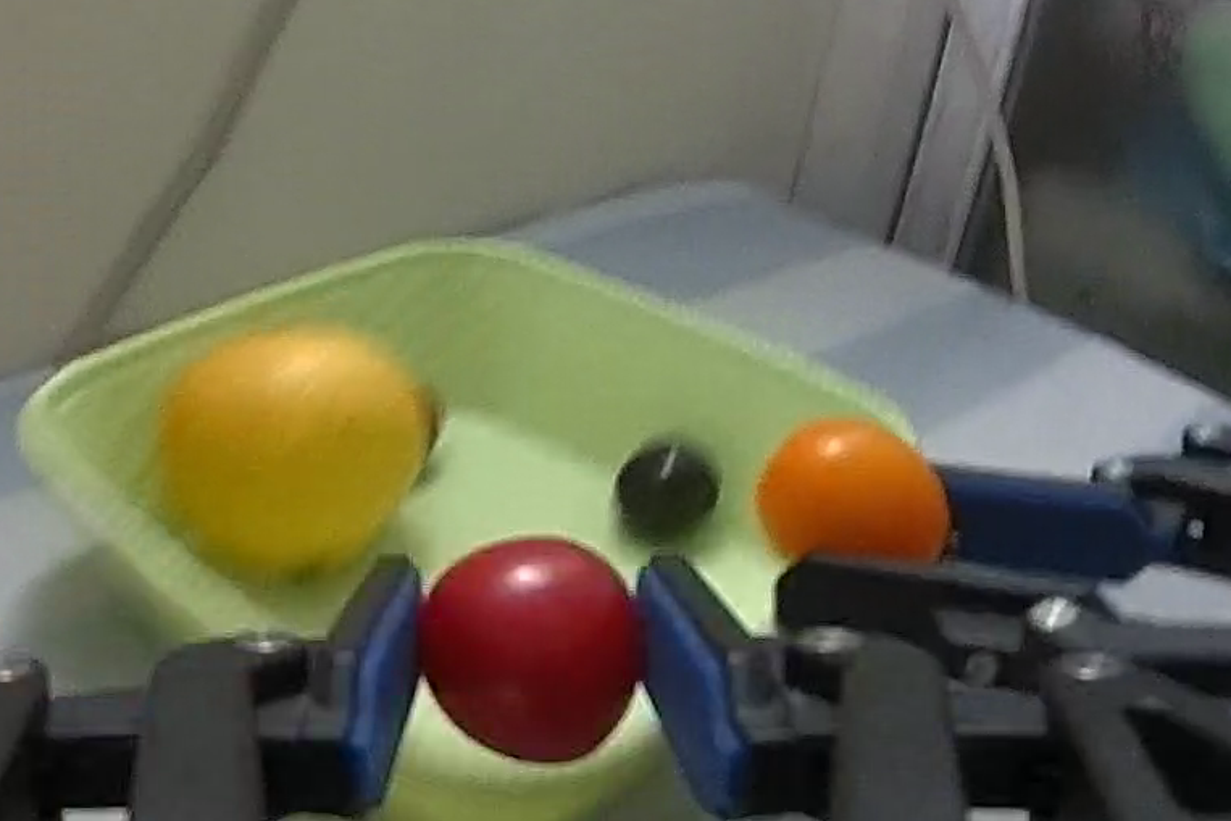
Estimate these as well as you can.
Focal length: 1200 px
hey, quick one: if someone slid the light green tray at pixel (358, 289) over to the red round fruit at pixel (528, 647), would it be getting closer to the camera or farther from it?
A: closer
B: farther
A
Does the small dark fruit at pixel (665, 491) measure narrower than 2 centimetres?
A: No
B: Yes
A
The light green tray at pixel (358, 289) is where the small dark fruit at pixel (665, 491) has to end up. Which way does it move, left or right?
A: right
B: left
B
